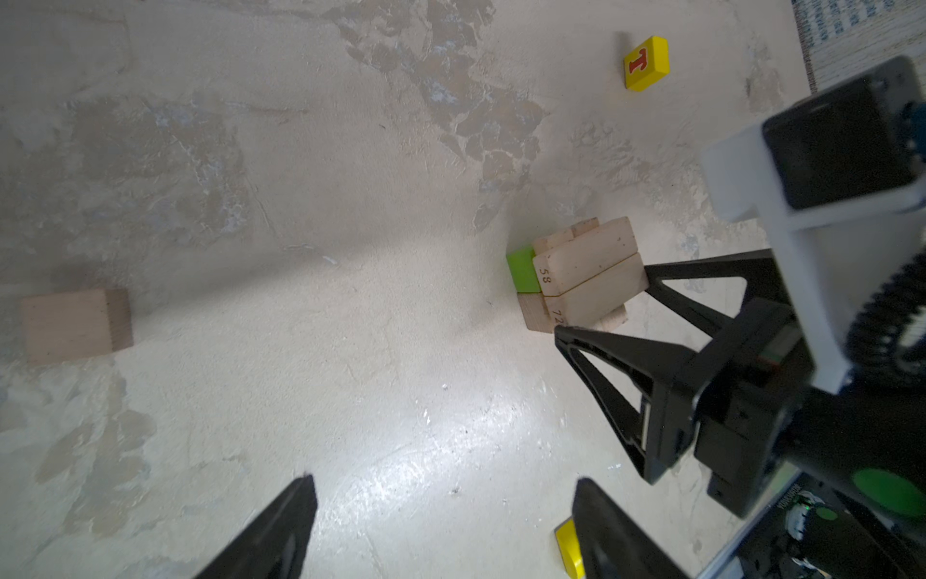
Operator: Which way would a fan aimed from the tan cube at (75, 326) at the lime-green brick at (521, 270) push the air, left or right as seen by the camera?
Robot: Right
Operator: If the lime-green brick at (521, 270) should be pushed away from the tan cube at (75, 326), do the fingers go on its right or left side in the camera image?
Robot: Left
